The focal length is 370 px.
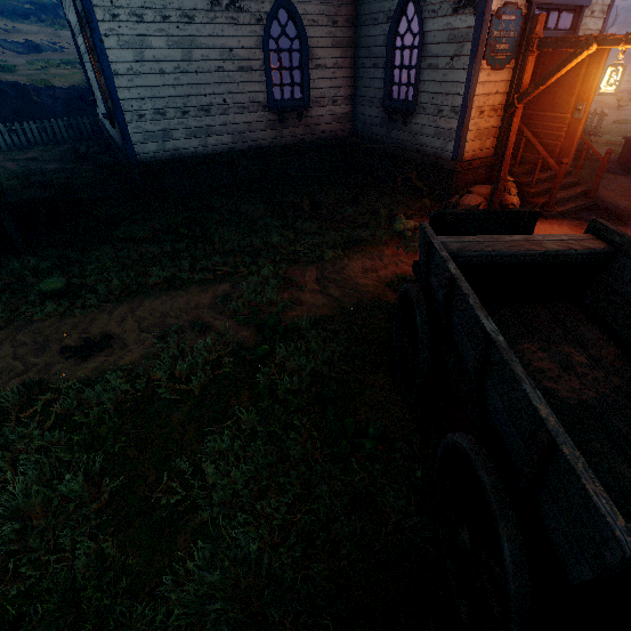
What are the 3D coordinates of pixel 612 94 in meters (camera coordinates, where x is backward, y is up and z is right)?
(-5.09, 3.19, 4.27)

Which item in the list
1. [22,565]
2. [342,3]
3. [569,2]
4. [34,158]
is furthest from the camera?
[34,158]

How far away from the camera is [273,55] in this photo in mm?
17408

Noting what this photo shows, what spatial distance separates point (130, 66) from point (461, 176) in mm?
7363

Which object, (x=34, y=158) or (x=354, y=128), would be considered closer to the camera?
(x=354, y=128)

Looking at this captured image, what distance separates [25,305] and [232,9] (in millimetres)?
7250

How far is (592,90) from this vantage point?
20.7 ft

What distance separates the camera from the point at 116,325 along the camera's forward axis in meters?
4.92

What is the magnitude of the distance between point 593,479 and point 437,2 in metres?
8.94

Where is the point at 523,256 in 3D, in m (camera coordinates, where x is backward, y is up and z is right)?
(-3.02, 0.50, 1.75)

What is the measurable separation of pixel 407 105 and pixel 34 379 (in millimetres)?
8786

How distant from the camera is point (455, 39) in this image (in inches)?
272

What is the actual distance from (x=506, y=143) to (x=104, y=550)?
8077mm

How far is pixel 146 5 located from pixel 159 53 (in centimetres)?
76

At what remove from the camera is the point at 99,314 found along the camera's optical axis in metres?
5.14

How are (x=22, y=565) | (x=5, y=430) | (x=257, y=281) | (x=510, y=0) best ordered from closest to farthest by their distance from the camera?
(x=22, y=565)
(x=5, y=430)
(x=257, y=281)
(x=510, y=0)

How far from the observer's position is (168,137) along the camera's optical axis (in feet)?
27.6

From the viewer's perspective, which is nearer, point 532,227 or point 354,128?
point 532,227

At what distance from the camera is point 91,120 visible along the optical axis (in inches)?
641

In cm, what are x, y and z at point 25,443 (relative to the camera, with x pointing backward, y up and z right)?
(-343, -116, -264)

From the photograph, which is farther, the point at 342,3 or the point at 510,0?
the point at 342,3

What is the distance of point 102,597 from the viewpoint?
2.43 m

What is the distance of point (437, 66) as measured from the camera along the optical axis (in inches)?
293
